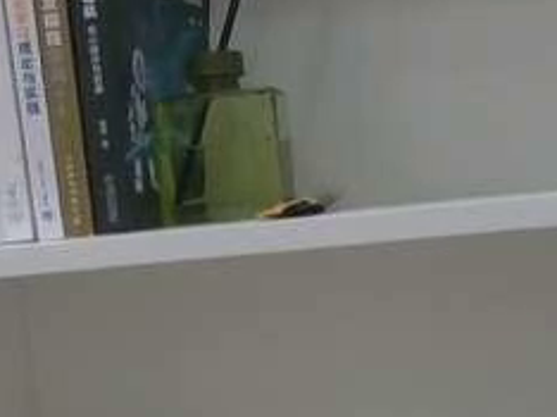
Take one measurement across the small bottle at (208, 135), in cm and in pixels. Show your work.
Actual size ≈ 9.1 cm
Edges: (156, 140), (285, 130)
Apparent size = √((285 − 156)² + (140 − 130)²) = 129 px
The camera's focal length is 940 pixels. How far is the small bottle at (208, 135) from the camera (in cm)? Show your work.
Distance = focal length × actual size / apparent size = 940 × 9.1 / 129 = 66.3 cm
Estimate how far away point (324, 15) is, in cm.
75.6
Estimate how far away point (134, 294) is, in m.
0.798
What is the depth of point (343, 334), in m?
0.788
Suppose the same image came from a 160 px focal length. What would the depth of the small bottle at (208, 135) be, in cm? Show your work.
Distance = focal length × actual size / apparent size = 160 × 9.1 / 129 = 11.3 cm
